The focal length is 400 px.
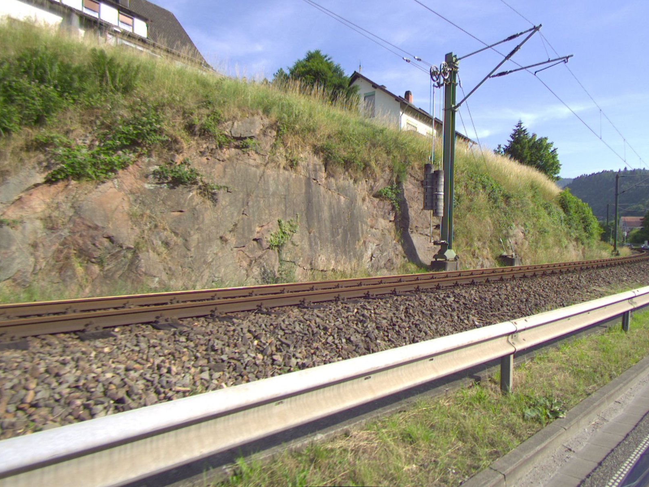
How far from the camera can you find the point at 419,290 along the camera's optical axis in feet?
23.0

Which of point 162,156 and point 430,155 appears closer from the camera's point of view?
point 162,156

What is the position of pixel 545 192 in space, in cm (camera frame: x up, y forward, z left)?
(339, 2702, -1527)

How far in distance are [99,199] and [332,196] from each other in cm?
618

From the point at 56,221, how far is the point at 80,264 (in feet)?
2.77

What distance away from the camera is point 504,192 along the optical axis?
20.3 metres

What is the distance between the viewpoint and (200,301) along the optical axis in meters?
6.07

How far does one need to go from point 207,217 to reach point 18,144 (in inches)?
139

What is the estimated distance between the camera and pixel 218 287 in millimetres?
7447

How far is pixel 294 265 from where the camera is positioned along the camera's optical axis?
413 inches

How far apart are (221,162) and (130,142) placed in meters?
1.97

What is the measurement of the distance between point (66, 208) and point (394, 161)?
32.7 feet

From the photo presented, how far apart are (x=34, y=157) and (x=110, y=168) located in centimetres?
124

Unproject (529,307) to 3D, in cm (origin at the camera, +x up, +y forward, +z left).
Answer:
(-109, 702, -365)

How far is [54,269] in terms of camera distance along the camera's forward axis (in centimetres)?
728

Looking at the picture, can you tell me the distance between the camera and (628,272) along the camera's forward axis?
1254 cm

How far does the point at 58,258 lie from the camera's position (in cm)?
728

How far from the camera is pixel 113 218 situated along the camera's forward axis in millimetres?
8008

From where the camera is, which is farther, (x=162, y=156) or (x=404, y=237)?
(x=404, y=237)

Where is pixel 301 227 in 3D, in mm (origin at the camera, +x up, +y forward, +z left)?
(416, 11134, 610)

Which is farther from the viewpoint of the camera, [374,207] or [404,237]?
[404,237]

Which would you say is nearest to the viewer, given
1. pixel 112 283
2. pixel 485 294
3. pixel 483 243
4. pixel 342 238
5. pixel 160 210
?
pixel 485 294

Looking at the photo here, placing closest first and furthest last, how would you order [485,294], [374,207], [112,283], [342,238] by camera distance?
1. [485,294]
2. [112,283]
3. [342,238]
4. [374,207]
